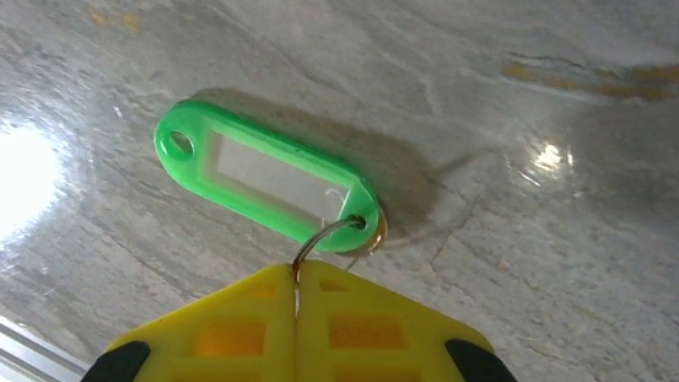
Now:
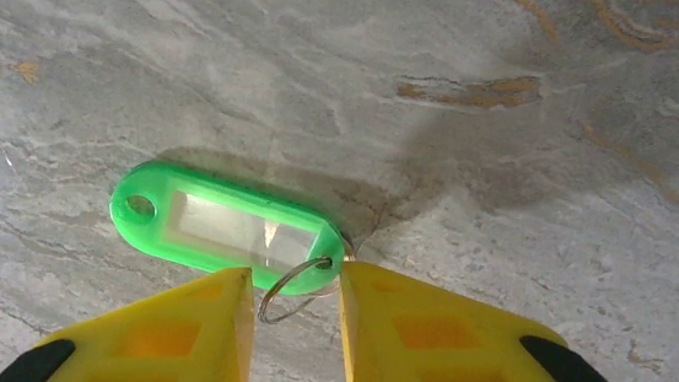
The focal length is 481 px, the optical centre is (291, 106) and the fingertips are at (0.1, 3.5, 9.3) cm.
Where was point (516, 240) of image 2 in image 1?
[644, 262]
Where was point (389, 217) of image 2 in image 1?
[483, 211]
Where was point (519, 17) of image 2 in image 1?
out of view
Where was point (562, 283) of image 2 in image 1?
out of view
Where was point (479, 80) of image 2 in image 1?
[611, 65]
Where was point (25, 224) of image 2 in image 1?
[129, 165]
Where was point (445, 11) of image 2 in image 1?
out of view
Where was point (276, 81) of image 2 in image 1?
[364, 48]
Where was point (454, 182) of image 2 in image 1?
[568, 183]
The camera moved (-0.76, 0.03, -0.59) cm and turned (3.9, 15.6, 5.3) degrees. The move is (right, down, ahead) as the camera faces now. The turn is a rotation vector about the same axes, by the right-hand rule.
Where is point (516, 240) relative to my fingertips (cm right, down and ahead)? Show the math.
Match in image 1: (644, 262)
Lens distortion: small
With the camera's turn undone = (644, 262) rotated by (-3.9, -15.6, -5.3) degrees = (489, 250)
Shift in x = 489 - 516 = -27 px
Pixels from centre = 489 - 291 = 198 px
Depth = (focal length * move right - pixels from centre * move ahead) / shift = (481 * (-0.76) - 198 * (-0.59)) / (-27) = (-365.56 - (-116.82)) / (-27) = -248.74 / (-27) = 9.2 cm
Right of the camera = (x - centre x) * depth / focal length = (516 - 291) * 9.2 / 481 = 4.3 cm
Down from the camera = (y - centre y) * depth / focal length = (240 - 106) * 9.2 / 481 = 2.6 cm
Offset = (right, down, depth) - fingertips = (4.3, 2.6, 9.2) - (0.1, 3.5, 9.3) = (4.2, -0.9, -0.1) cm
Between the fingers? maybe
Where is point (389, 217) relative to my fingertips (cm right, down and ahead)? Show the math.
Match in image 1: (483, 211)
Lens distortion: small
With the camera's turn undone = (483, 211) rotated by (-3.9, -15.6, -5.3) degrees = (354, 226)
Shift in x = 354 - 389 = -35 px
Pixels from centre = 354 - 291 = 63 px
Depth = (focal length * move right - pixels from centre * move ahead) / shift = (481 * (-0.76) - 63 * (-0.59)) / (-35) = (-365.56 - (-37.17)) / (-35) = -328.39 / (-35) = 9.4 cm
Right of the camera = (x - centre x) * depth / focal length = (389 - 291) * 9.4 / 481 = 1.9 cm
Down from the camera = (y - centre y) * depth / focal length = (217 - 106) * 9.4 / 481 = 2.2 cm
Offset = (right, down, depth) - fingertips = (1.9, 2.2, 9.4) - (0.1, 3.5, 9.3) = (1.8, -1.3, 0.1) cm
Between the fingers? maybe
